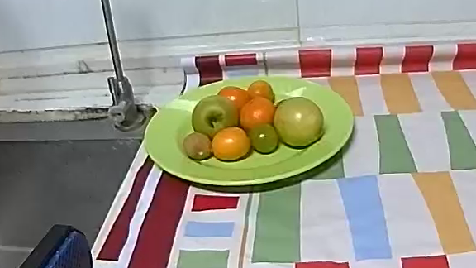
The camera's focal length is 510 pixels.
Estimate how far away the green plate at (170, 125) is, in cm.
52.9
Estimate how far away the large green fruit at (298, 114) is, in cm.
51.0
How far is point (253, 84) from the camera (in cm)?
59.0
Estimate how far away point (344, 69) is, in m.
0.665
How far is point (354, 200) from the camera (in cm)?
43.5
